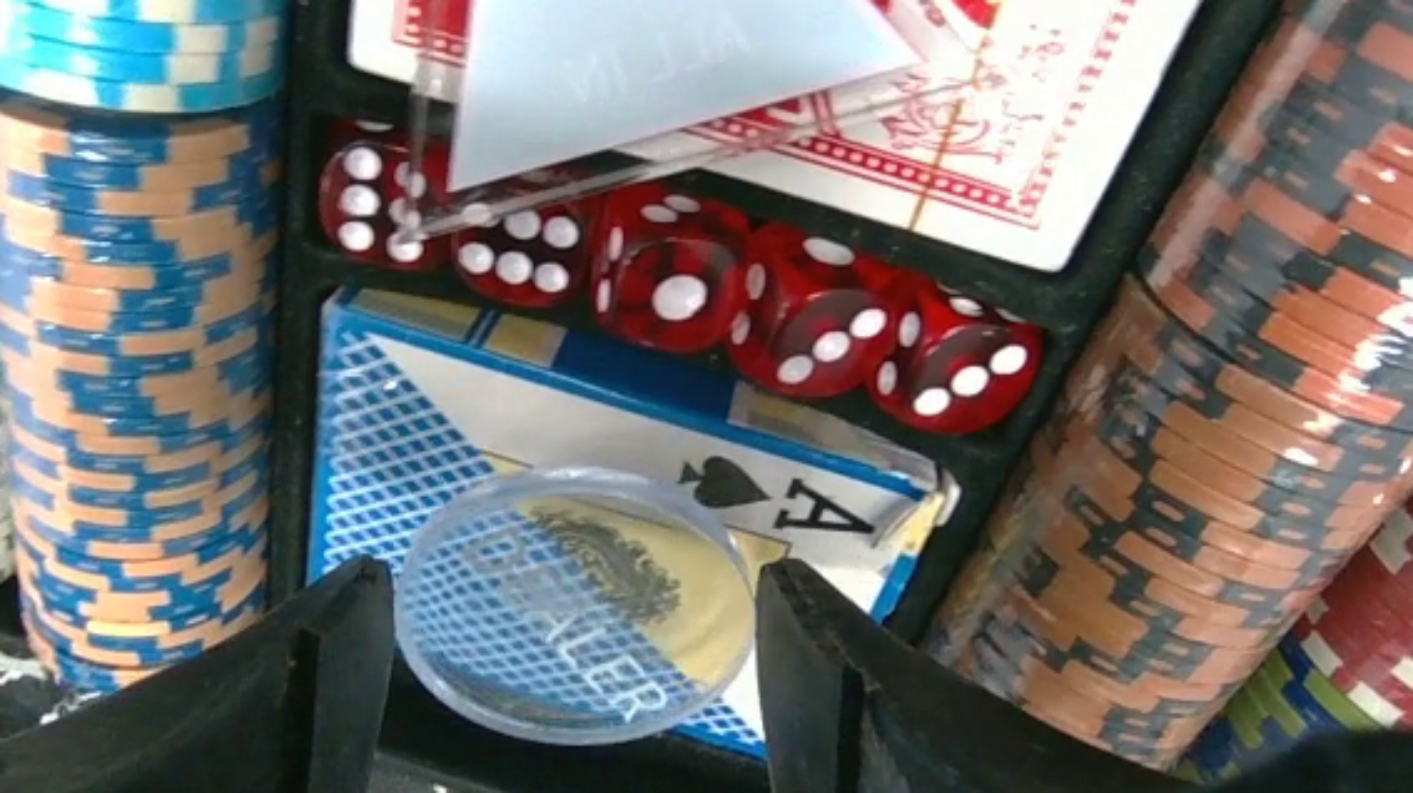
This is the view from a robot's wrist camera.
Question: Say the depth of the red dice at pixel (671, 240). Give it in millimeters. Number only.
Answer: 134

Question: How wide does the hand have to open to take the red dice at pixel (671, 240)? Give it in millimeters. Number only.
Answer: 20

